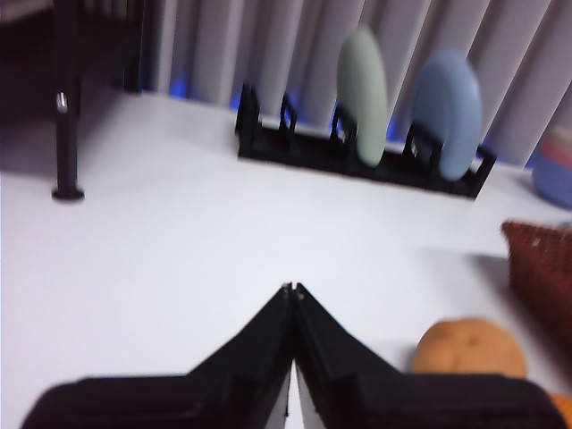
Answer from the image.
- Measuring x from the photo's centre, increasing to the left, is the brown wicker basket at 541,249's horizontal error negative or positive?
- Negative.
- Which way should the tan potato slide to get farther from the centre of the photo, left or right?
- Right.
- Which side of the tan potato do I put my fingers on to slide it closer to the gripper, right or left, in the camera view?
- Right.
